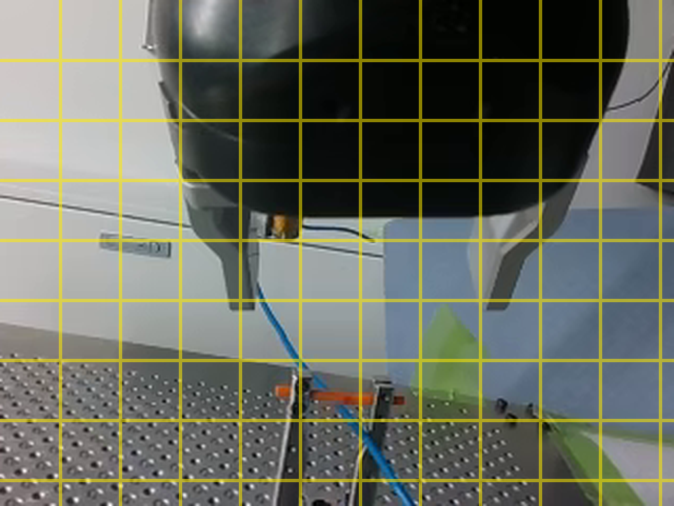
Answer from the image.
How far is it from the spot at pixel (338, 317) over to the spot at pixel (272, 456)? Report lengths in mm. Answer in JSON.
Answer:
{"value_mm": 622}
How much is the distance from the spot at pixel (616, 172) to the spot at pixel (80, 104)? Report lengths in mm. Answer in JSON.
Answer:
{"value_mm": 1017}
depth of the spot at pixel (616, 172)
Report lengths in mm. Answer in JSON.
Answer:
{"value_mm": 1205}
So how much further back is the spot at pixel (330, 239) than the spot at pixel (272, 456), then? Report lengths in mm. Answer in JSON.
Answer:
{"value_mm": 594}
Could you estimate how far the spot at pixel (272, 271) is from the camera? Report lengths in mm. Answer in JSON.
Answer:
{"value_mm": 1059}
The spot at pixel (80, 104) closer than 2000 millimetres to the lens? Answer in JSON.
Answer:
{"value": true}
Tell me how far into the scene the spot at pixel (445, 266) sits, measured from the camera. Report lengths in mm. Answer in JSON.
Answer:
{"value_mm": 910}
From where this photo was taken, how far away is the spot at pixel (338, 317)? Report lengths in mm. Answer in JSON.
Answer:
{"value_mm": 1073}
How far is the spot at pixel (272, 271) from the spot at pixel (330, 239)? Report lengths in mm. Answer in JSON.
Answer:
{"value_mm": 109}
